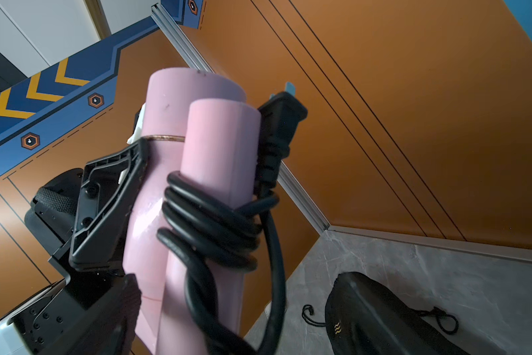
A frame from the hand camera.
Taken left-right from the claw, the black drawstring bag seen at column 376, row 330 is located four centimetres to the right.
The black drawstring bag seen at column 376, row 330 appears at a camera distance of seven centimetres.
